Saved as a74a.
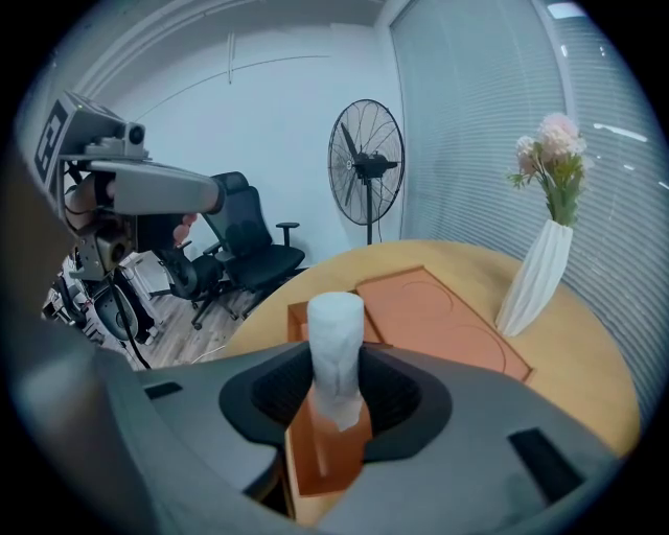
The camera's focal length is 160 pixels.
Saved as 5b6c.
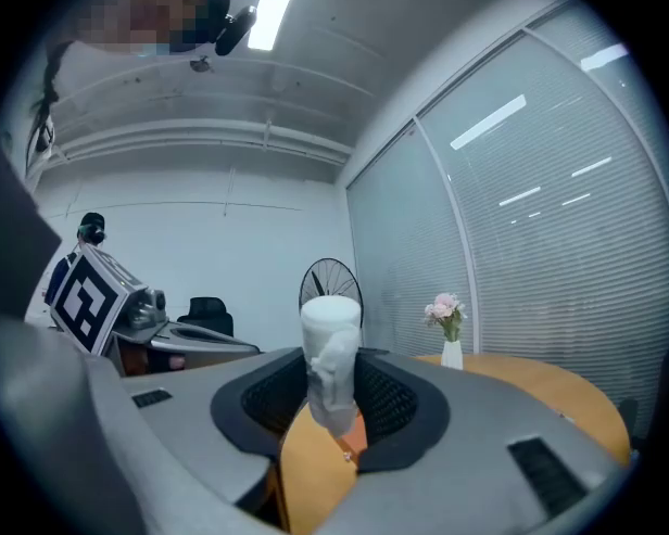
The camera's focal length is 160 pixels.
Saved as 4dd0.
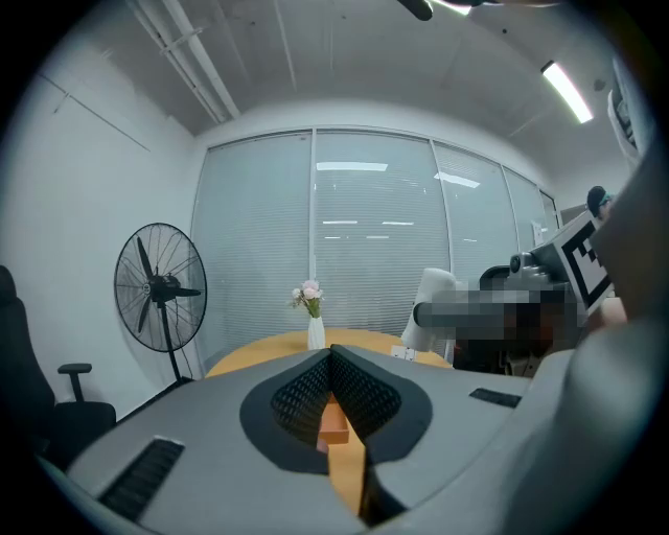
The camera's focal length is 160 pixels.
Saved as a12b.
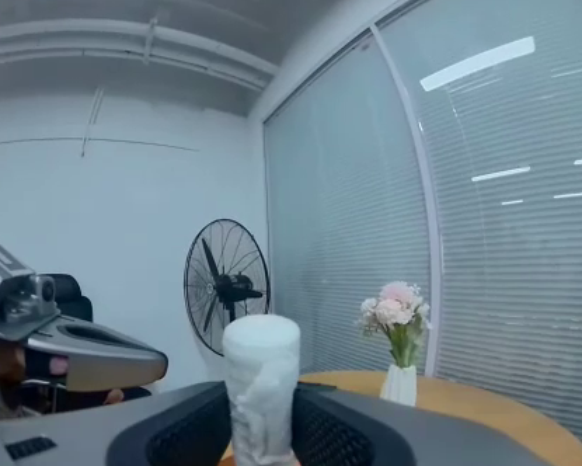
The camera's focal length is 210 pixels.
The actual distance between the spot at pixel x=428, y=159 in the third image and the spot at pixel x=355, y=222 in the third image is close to 95.7 centimeters.
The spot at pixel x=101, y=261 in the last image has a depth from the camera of 109.3 centimeters.
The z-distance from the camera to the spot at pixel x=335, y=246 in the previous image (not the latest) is 111.0 centimeters.
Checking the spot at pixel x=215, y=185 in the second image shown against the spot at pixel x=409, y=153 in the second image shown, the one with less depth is the spot at pixel x=409, y=153 in the second image shown.
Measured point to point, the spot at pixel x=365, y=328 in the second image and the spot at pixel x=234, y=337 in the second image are 131.4 centimeters apart.
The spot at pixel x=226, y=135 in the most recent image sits 187.4 centimeters from the camera.
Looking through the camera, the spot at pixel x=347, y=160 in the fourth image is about 108.4 centimeters away.
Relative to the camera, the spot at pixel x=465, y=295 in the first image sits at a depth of 29.7 centimeters.
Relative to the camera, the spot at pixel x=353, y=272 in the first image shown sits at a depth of 42.6 centimeters.
